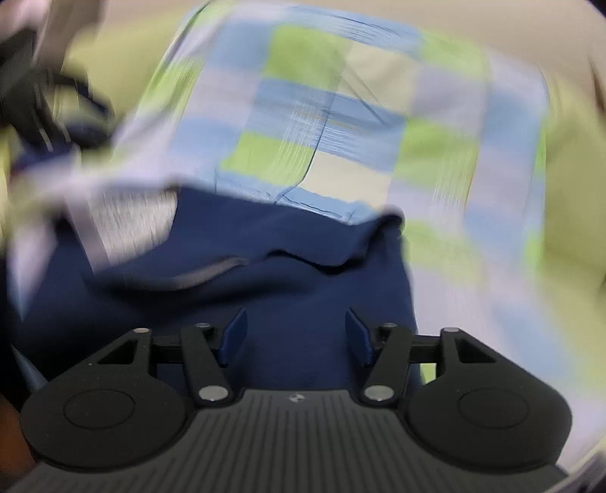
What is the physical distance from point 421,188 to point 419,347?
50.9 centimetres

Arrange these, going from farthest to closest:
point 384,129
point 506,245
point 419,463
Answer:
point 384,129 → point 506,245 → point 419,463

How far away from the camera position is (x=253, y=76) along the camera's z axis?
0.567 m

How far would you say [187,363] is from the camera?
0.224 feet

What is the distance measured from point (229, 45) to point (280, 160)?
0.337 m

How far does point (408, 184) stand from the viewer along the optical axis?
529 millimetres

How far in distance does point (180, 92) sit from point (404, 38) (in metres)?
0.546

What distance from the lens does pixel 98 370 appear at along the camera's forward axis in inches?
2.19

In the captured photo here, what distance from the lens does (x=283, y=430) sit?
4.6cm

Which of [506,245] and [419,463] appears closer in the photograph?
[419,463]

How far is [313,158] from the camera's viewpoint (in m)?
0.563

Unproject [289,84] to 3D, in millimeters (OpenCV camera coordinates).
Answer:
(-15, -350, 561)

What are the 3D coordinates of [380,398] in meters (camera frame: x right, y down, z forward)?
(0.019, 0.035, 0.054)

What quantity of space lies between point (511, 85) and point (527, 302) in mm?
490

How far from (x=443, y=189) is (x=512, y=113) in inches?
10.11

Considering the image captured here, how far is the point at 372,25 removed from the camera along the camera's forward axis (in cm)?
48.7

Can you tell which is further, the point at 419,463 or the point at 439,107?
the point at 439,107

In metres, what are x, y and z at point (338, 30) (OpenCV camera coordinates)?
(0.094, -0.476, 0.501)

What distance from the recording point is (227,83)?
57.6 centimetres

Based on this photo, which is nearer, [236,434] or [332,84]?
[236,434]

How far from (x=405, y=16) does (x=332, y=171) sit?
1.497ft

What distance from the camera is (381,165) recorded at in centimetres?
54.7

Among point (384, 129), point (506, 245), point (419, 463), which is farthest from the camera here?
point (384, 129)
